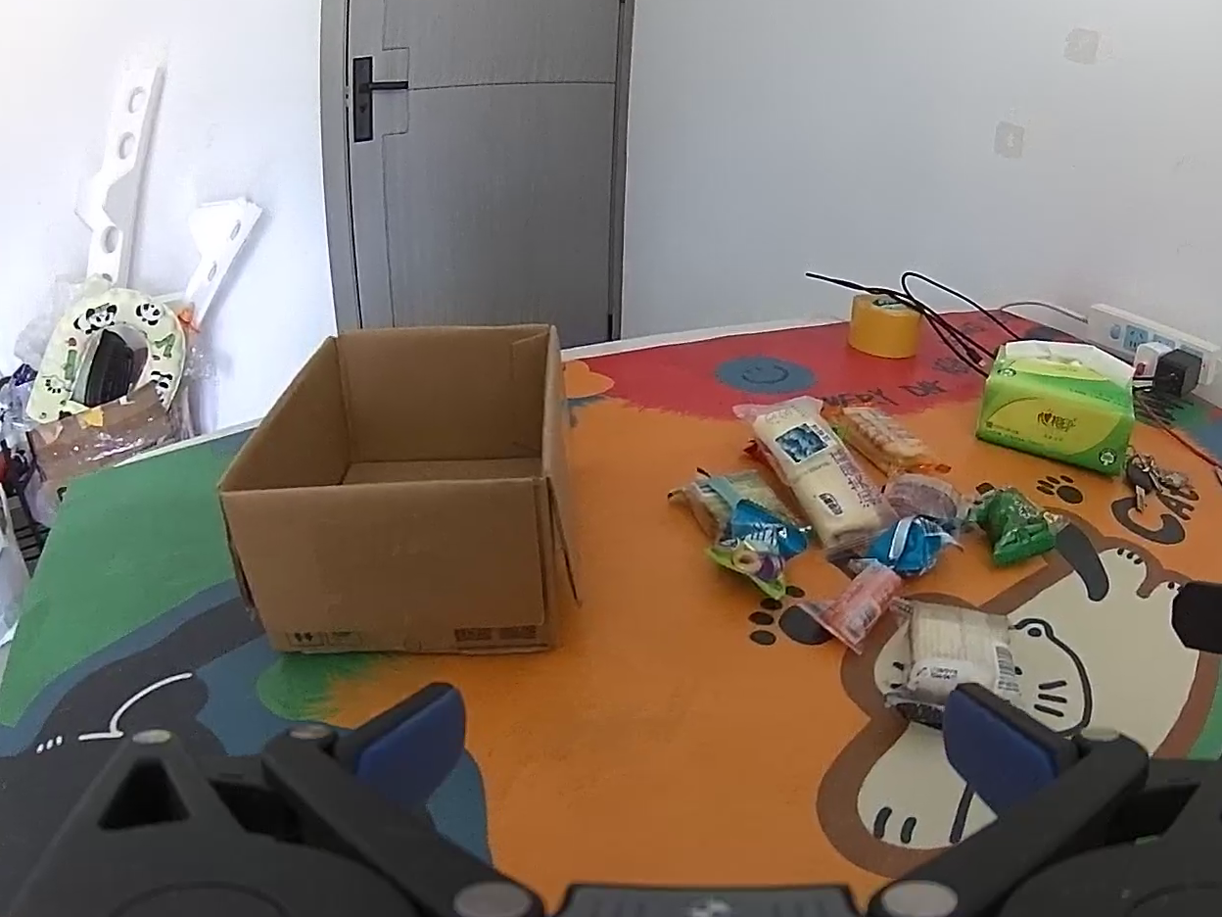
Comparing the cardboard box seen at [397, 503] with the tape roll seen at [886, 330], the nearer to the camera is the cardboard box.
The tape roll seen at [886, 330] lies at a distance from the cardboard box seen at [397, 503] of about 59.0 centimetres.
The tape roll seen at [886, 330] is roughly 7.5 centimetres across.
